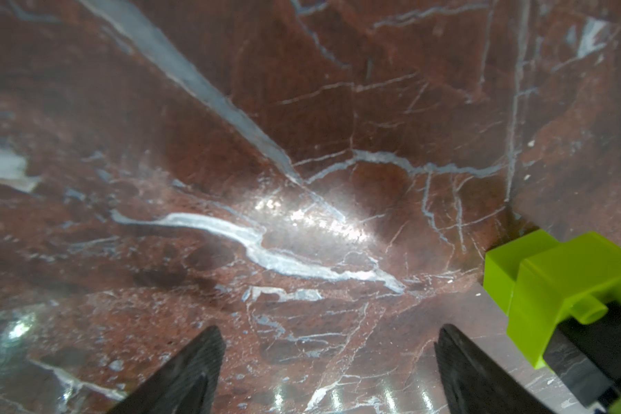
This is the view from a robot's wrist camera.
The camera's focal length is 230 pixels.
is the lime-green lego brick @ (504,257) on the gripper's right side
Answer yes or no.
Yes
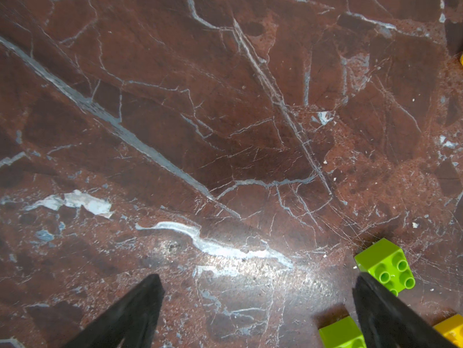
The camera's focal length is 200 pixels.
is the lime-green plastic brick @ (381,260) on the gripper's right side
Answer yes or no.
Yes
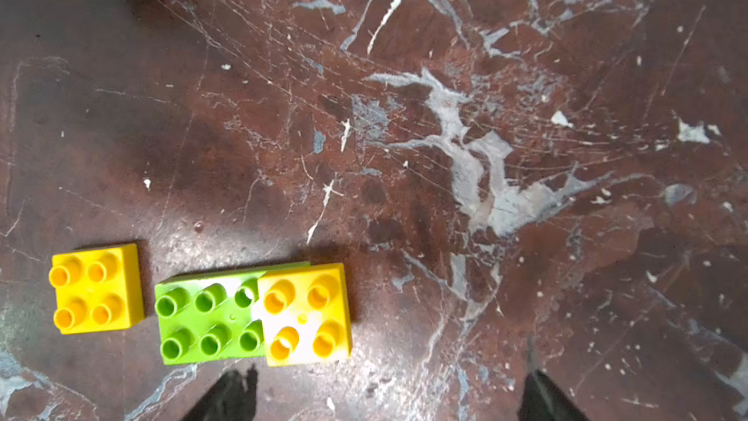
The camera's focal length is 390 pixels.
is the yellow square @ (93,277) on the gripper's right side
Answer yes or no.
No
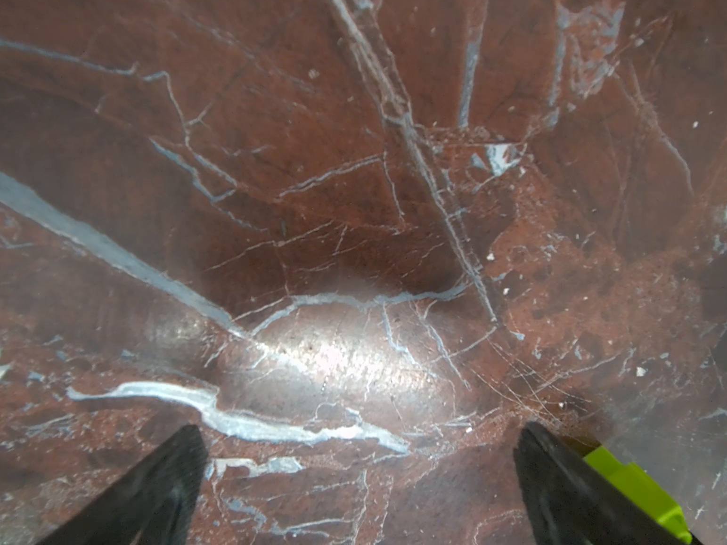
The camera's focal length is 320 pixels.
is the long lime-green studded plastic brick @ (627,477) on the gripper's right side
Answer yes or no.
Yes
